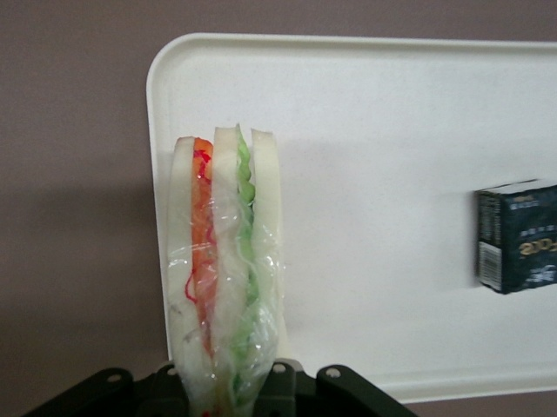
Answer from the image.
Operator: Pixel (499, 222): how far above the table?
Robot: 0.023m.
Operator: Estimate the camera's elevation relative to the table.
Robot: 0.230m.
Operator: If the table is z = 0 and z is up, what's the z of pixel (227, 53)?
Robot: 0.000m.
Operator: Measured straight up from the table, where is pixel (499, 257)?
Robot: 0.024m.
